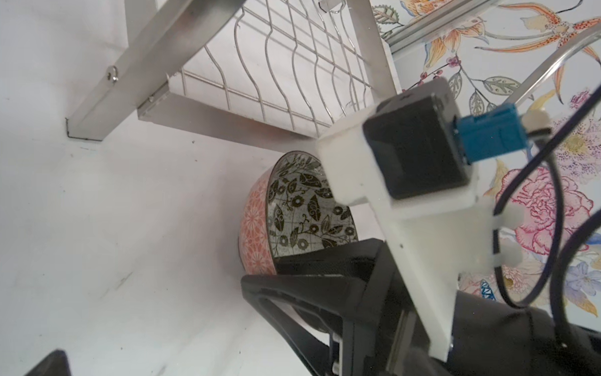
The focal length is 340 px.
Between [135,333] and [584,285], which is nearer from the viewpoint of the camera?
[135,333]

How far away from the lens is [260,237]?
188mm

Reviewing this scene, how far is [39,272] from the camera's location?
14.0 centimetres

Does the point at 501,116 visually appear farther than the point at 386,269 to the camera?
No

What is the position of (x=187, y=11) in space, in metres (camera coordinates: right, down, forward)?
(-0.041, -0.059, 0.113)

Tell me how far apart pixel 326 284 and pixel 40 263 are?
0.136m

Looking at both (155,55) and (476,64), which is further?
(476,64)

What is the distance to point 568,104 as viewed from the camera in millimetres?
708

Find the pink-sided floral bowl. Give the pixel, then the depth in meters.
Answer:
[302,208], 0.254 meters

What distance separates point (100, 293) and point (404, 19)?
33.22 inches

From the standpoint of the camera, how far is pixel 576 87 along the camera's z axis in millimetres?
704

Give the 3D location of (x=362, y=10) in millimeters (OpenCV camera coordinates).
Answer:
(81, -229, 483)

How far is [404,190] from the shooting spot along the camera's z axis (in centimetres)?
11.2

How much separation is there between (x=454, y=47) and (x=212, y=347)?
816 mm

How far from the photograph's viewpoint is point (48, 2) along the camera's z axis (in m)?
0.170

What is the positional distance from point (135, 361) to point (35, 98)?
0.141m

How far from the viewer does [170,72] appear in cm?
13.9

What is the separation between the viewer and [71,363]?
0.468 ft
